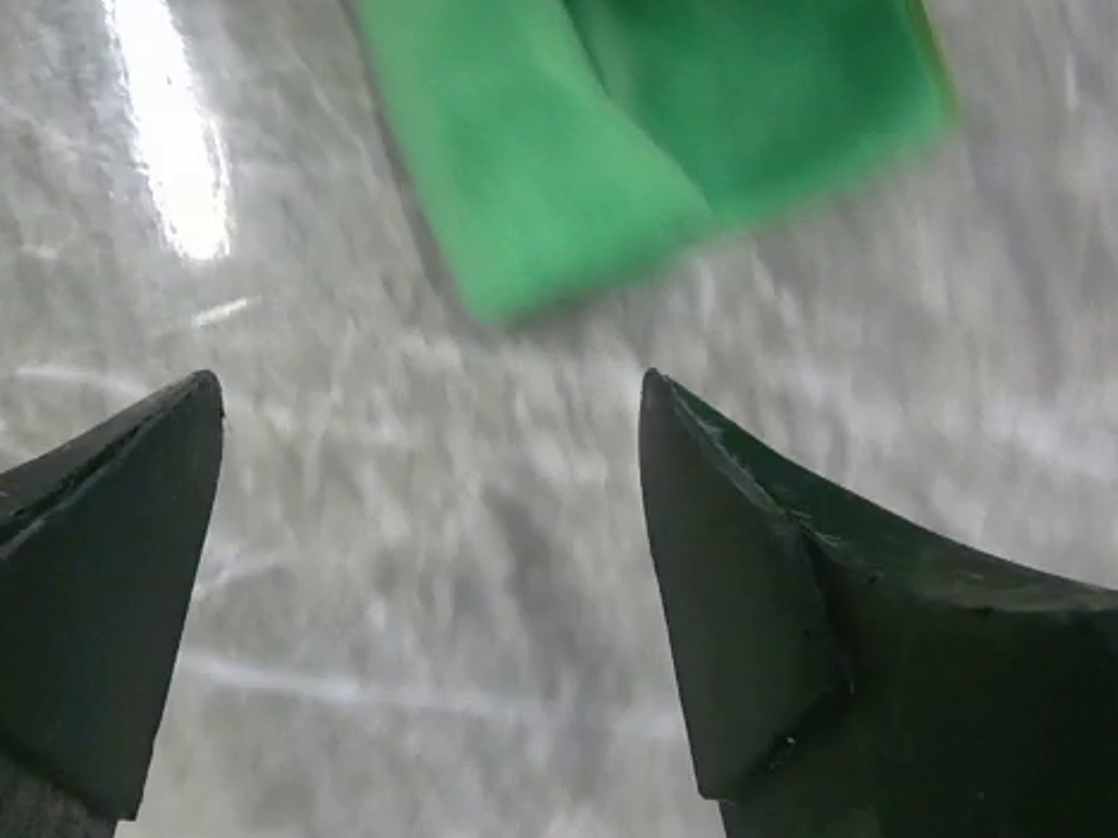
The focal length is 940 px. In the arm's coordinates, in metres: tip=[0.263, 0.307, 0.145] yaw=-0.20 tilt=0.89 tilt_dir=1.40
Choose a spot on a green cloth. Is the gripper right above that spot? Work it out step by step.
Green cloth: pixel (660, 77)
Going straight down, the gripper lands at: (461, 351)
Error right in the picture ≈ 0.058 m
Error up in the picture ≈ 0.080 m
Picture right, in the arm's axes = (cos(yaw), sin(yaw)) = (cos(-0.20), sin(-0.20)) = (0.980, -0.199)
Picture up, in the arm's axes = (-sin(yaw), cos(yaw)) = (0.199, 0.980)
Move = error right * picture right + error up * picture up = 0.058 * (0.980, -0.199) + 0.080 * (0.199, 0.980) = (0.073, 0.067) m
Goal = tip + move = (0.263, 0.307) + (0.073, 0.067) = (0.336, 0.374) m
Length of the move = sqrt(0.073^2 + 0.067^2) = 0.099 m
Lined up (within 0.02 m)? 0.099 >= 0.02, so no
